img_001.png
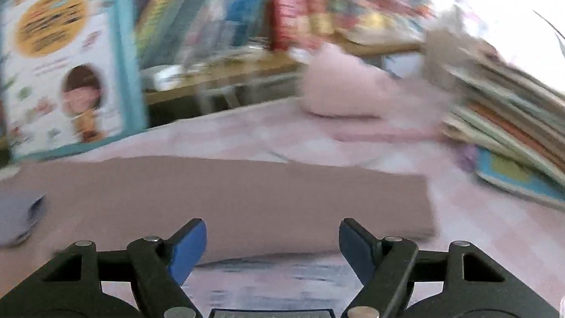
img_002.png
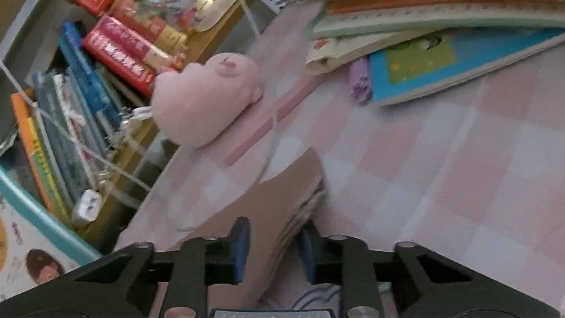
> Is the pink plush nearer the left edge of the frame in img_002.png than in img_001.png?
yes
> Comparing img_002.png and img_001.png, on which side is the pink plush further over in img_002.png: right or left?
left
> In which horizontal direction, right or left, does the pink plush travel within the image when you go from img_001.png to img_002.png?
left
